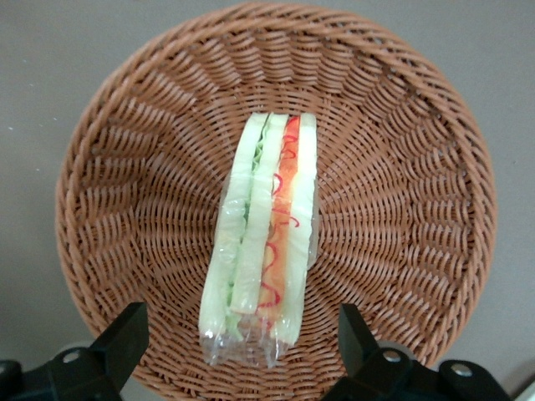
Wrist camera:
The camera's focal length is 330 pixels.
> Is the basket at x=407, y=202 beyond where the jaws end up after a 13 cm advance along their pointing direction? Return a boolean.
False
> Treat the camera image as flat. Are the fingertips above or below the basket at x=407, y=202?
Below
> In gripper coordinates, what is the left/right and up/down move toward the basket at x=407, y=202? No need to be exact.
12 cm to the right / 4 cm up
